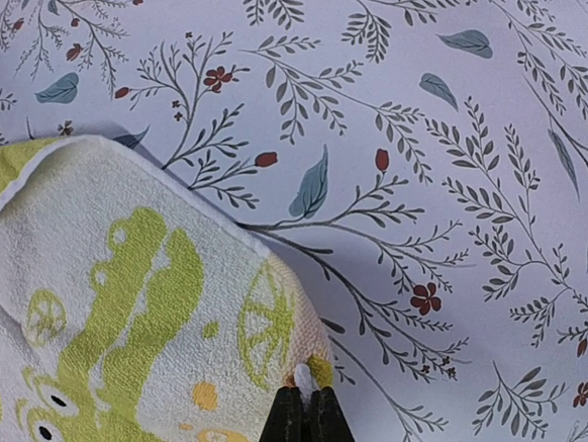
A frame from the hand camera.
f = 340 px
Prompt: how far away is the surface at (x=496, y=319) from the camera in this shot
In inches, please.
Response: ~5.4 inches.

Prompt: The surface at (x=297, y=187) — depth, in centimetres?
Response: ~14.5 centimetres.

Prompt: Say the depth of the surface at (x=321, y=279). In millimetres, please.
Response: ~142 millimetres.

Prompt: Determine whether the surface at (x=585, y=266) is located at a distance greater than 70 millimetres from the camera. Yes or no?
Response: Yes.

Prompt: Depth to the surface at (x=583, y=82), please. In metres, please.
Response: ~0.147 metres.

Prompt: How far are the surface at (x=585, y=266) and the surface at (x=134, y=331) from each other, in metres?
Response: ~0.229 metres.

